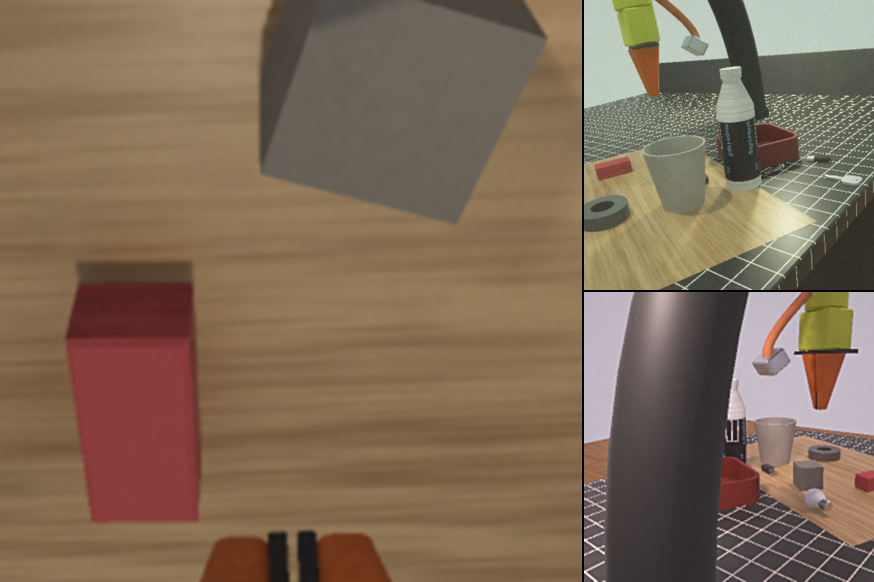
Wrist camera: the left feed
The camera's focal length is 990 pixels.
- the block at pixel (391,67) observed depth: 170 mm
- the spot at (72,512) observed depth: 293 mm
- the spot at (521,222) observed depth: 237 mm
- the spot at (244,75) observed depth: 211 mm
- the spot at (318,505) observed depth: 294 mm
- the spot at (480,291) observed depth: 249 mm
